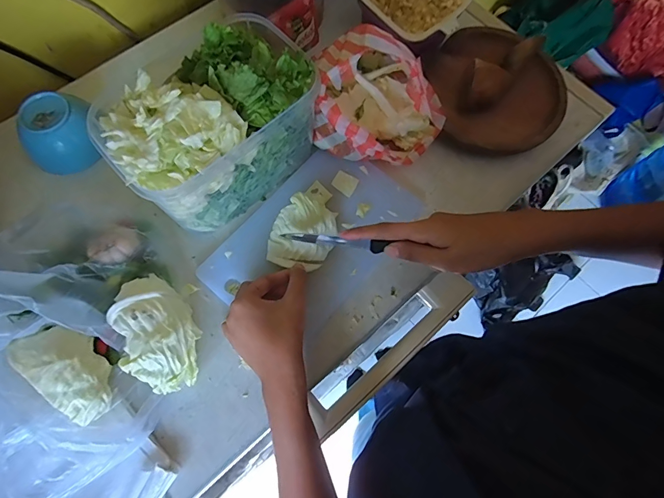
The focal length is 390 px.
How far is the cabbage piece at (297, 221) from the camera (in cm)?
42.3
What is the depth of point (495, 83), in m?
0.467
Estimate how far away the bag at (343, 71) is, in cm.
44.3
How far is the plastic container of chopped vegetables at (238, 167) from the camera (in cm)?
41.0
